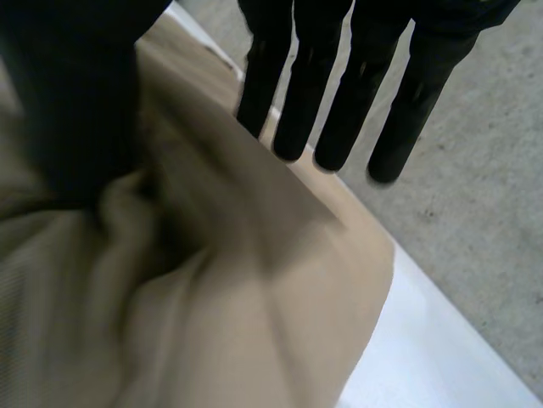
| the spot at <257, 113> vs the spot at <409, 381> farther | the spot at <409, 381> |
